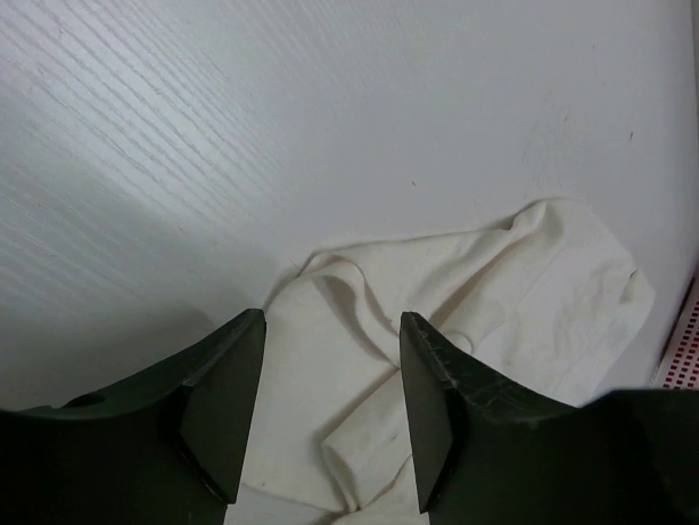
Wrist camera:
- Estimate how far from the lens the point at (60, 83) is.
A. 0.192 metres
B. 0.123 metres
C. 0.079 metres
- B
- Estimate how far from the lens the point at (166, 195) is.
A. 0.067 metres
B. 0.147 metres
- B
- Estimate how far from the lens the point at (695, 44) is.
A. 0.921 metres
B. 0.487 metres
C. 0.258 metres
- B
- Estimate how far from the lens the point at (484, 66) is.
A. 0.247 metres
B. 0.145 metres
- A
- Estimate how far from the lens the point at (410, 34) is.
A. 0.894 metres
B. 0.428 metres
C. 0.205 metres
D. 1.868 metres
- C
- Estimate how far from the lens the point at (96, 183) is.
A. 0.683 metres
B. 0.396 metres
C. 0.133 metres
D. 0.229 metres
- C
